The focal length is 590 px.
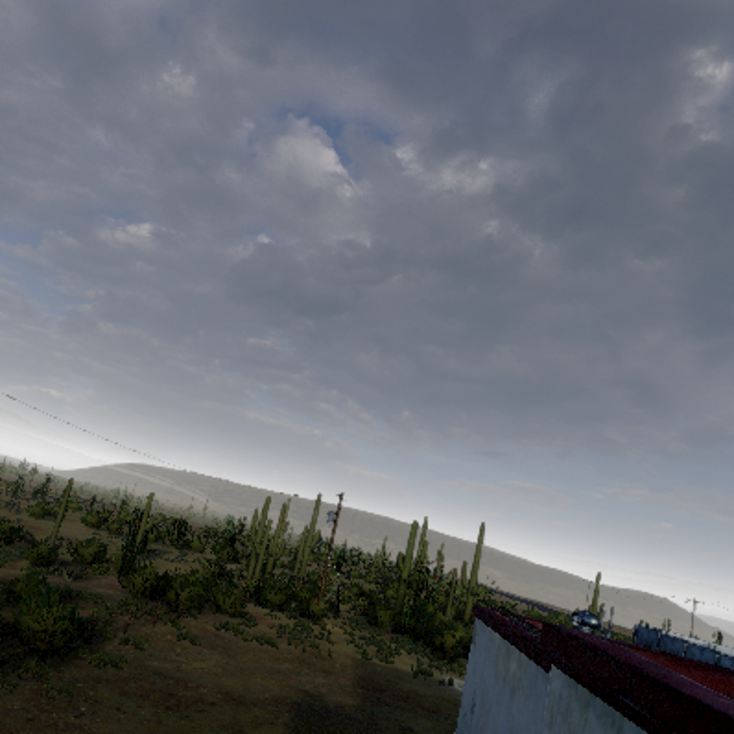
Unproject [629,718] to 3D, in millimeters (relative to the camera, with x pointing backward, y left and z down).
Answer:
(-3125, -1335, 1857)

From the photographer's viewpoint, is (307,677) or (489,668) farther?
(307,677)

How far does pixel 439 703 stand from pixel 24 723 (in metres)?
16.5

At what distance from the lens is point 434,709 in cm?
2189

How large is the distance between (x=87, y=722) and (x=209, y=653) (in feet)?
31.1

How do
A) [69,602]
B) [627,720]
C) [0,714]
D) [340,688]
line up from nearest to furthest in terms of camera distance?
[627,720]
[0,714]
[340,688]
[69,602]

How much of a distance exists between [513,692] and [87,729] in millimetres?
9023

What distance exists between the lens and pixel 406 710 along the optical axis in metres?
20.4

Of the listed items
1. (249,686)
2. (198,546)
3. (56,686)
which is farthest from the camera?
(198,546)

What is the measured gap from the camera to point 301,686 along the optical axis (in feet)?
65.1

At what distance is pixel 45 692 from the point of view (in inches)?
532

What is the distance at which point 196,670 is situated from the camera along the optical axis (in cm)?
1858

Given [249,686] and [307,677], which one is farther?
[307,677]

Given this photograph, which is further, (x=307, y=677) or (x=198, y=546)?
(x=198, y=546)

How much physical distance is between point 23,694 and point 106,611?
36.5 ft

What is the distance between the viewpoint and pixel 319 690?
20008 millimetres

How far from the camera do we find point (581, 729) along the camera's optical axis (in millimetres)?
3764

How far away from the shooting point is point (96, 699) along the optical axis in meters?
13.8

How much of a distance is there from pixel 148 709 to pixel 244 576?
41975mm

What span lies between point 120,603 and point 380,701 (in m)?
12.4

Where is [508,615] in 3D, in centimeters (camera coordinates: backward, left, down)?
(-1442, -330, 618)

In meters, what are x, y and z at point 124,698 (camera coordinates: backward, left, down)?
(-14.41, 6.44, 8.86)

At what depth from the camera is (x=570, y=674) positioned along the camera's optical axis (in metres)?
3.99
